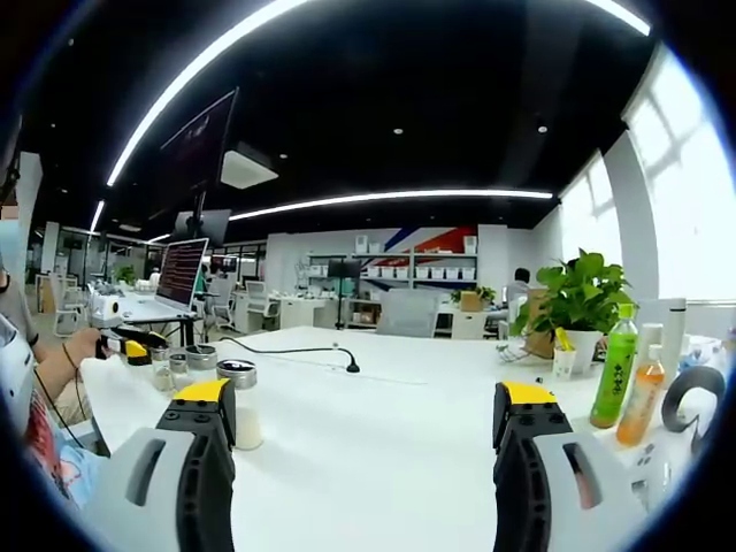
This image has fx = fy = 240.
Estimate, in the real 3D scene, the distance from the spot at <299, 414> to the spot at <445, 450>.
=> 251 millimeters
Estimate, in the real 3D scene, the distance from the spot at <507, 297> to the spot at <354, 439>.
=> 2784 millimeters
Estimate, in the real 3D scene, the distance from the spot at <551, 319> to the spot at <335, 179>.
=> 3556 millimeters
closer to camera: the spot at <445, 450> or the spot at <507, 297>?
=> the spot at <445, 450>
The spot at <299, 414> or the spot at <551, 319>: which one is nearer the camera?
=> the spot at <299, 414>
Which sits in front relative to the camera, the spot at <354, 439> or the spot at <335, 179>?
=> the spot at <354, 439>
